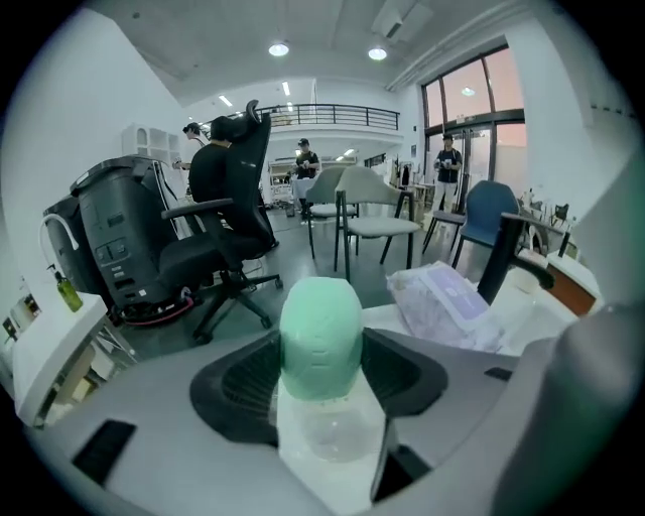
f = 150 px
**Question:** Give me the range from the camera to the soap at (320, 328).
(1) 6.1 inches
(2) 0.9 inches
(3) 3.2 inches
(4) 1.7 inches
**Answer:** 3

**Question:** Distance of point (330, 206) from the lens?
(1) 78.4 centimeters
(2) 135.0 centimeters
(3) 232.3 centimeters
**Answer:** 2

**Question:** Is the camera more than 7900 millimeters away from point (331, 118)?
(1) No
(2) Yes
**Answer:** 1

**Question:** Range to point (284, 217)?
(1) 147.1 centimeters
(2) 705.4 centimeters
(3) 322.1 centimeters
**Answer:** 3

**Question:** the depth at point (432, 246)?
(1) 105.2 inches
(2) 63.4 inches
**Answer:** 2

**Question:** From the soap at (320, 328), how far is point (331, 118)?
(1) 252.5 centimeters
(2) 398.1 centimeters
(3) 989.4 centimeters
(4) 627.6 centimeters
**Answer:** 4

